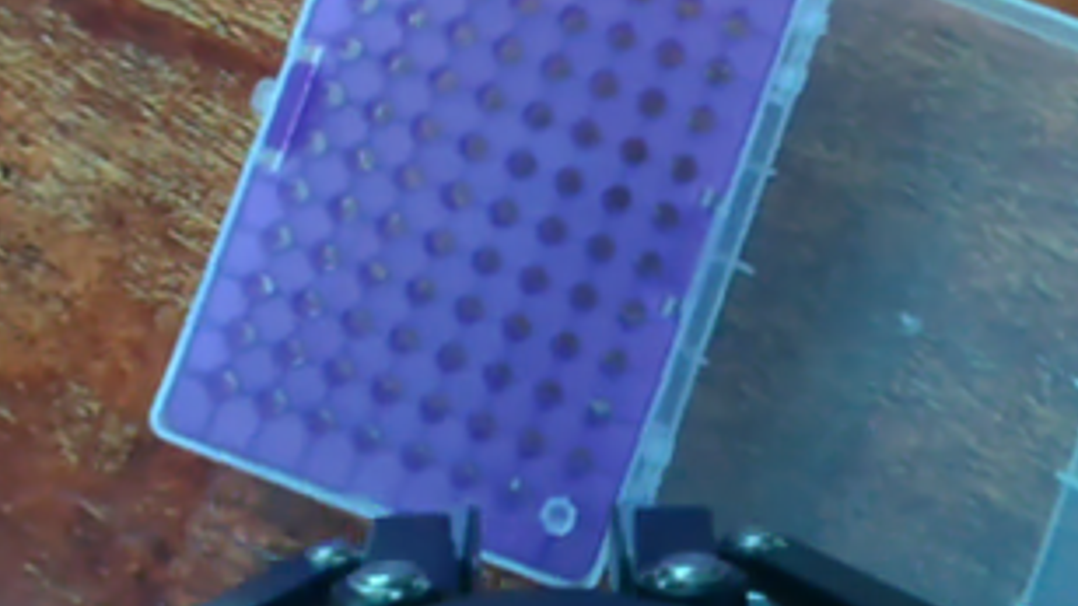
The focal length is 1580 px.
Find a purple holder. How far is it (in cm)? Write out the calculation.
Position in the image: (428, 355)
Endpoints: (275, 103), (701, 262)
Size in the image = sqrt((701 - 275)^2 + (262 - 103)^2) = 455 px
Actual size ≈ 7.9 cm
Distance = focal length * actual size / size in the image = 1580 * 7.9 / 455 = 27.4 cm
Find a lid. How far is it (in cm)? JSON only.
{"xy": [943, 397], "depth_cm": 31.2}
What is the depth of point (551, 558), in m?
0.273
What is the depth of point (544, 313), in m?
0.274
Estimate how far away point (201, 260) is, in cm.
32.1
